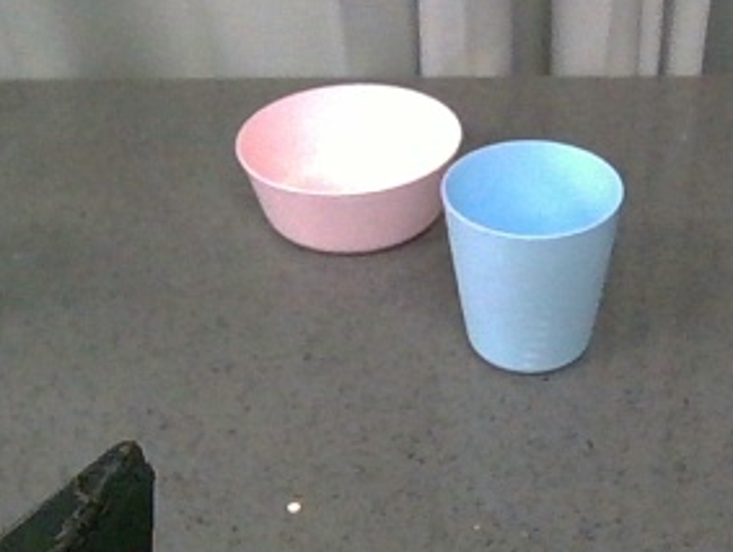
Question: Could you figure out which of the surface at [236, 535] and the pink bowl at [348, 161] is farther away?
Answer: the pink bowl at [348, 161]

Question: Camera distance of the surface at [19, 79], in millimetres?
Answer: around 764 millimetres

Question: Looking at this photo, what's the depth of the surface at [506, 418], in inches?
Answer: around 17.2 inches

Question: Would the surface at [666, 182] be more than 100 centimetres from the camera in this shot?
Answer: no

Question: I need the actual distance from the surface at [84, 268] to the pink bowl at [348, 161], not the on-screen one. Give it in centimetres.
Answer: around 15.9 centimetres

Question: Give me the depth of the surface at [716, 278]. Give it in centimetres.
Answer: around 50.8 centimetres

